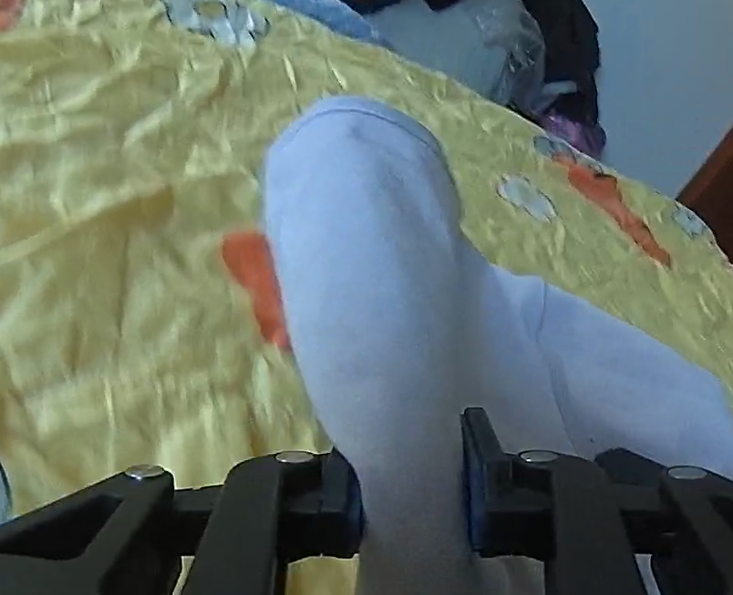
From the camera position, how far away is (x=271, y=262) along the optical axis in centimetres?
30.5

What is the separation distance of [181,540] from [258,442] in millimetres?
131

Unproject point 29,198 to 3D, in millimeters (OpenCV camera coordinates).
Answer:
(-134, -37, 245)

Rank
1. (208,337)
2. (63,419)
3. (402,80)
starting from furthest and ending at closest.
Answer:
(402,80)
(208,337)
(63,419)

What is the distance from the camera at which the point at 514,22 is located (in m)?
1.547

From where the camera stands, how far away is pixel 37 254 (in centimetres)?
22.6

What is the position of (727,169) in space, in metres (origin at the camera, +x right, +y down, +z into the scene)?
(1.139, -0.398, 1.916)

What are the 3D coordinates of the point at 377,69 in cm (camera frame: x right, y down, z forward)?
(0.8, -19.9, 57.6)

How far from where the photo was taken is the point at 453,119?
566 mm

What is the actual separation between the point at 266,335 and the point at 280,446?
0.180 ft

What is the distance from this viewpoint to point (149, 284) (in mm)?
252

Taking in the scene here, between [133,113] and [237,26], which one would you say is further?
[237,26]

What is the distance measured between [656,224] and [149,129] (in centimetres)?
53.8

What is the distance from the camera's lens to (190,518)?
9.3 cm

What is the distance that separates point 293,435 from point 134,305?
7.4cm

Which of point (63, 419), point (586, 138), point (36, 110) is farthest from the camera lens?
point (586, 138)

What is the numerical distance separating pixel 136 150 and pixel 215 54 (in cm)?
16.1

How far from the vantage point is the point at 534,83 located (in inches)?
63.50

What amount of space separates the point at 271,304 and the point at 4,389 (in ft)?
0.405

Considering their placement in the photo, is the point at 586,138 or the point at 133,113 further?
the point at 586,138

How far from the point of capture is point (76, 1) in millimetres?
397

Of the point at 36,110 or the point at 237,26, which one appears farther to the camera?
the point at 237,26

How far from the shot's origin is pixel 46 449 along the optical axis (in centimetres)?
18.0
